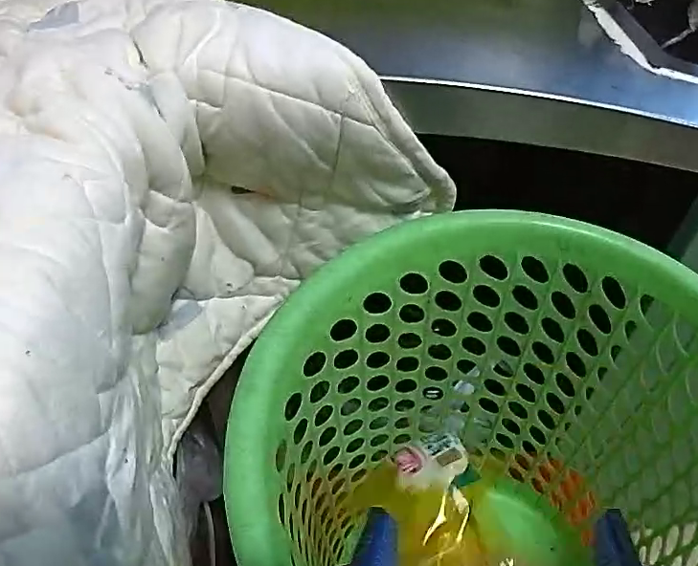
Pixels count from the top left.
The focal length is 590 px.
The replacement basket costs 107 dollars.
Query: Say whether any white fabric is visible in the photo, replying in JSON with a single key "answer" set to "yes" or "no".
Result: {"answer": "yes"}
Query: depth from camera for the point at column 88, row 64
I need it in millimeters. Leave out the unit.
Result: 241
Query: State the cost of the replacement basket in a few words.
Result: 107 dollars
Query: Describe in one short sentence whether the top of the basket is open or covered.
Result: The top of the basket is open.
Query: Which of the two, the quilted white cloth located at column 11, row 256 or the green perforated wastebasket located at column 538, row 447, is further from the camera?
Result: green perforated wastebasket
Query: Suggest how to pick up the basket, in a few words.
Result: Grip it by the rim.
